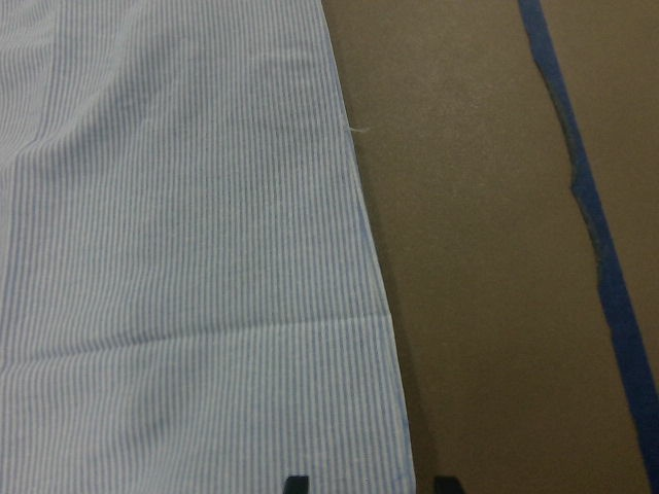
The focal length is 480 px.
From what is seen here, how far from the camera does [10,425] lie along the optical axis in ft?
0.610

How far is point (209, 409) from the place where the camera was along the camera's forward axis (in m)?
0.178

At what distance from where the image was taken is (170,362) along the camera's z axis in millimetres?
186

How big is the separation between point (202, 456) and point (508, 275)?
0.430ft

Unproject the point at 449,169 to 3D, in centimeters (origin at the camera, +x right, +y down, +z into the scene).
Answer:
(5.0, -3.2, 20.0)

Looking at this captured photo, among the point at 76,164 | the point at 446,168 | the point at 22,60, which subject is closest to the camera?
the point at 446,168

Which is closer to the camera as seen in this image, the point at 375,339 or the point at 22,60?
the point at 375,339

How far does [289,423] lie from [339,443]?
0.019 meters

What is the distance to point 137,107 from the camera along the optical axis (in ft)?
0.761

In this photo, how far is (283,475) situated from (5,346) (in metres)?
0.130

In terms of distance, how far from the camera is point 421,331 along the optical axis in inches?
7.04

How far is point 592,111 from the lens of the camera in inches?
7.89

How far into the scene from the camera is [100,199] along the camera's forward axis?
218 millimetres

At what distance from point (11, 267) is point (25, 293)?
1.4cm

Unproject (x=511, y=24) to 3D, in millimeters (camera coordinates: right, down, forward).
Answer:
(84, -103, 222)

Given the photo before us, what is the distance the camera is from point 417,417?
16.9 cm

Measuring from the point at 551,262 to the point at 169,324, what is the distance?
0.496ft

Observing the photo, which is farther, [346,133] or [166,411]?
[346,133]

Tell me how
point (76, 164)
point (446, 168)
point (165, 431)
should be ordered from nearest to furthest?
point (165, 431)
point (446, 168)
point (76, 164)

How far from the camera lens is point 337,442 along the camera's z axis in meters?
0.166

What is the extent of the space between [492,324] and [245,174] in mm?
121

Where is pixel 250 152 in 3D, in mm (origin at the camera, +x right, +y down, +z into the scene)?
(-36, -42, 215)

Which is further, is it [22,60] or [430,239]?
[22,60]
